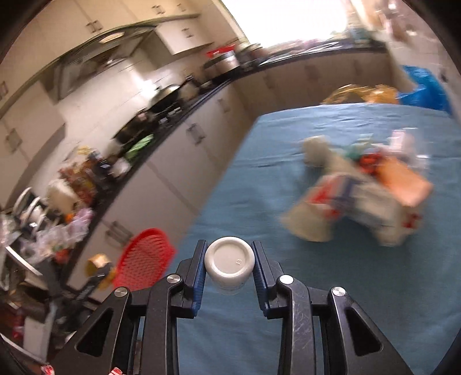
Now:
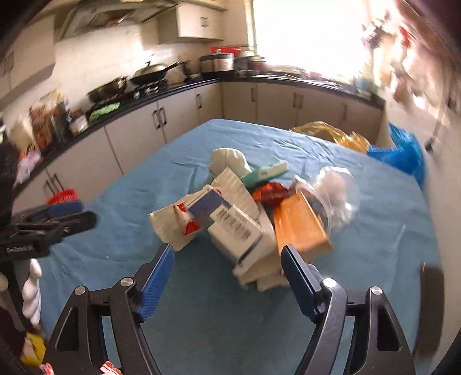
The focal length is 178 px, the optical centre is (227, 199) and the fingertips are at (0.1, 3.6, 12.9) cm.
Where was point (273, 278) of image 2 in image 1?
[401, 231]
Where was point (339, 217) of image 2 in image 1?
[421, 167]
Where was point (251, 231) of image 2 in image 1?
[386, 197]
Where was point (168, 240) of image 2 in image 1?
[311, 235]
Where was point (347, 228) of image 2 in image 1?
[427, 174]
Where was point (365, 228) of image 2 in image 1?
[437, 170]
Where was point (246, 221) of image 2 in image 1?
[377, 191]
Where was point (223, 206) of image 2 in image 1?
[355, 184]
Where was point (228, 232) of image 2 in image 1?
[374, 204]
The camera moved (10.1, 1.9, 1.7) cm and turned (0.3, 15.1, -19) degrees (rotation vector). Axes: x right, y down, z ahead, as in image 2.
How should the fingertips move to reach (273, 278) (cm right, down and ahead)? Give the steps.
Same point in image 1: (401, 231)
Lens distortion: too large to triangulate
Depth by eye ~ 17.3 cm
Right of the camera ~ 5.0 cm
Down from the camera ~ 8.5 cm
From the fingertips = (right, down, depth) - fingertips = (5.0, 8.5, 17.3) - (0.1, 3.6, 12.9) = (4.9, 4.9, 4.4) cm
If I closed now, would that point be between the fingertips? no
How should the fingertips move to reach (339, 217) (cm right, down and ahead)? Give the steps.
Same point in image 1: (421, 167)
Lens distortion: too large to triangulate
Depth by eye ~ 18.6 cm
Right of the camera ~ 13.8 cm
Down from the camera ~ 2.3 cm
From the fingertips = (right, down, depth) - fingertips = (13.8, 2.3, 18.6) - (0.1, 3.6, 12.9) = (13.7, -1.3, 5.7) cm
If I closed now, would that point be between the fingertips? no
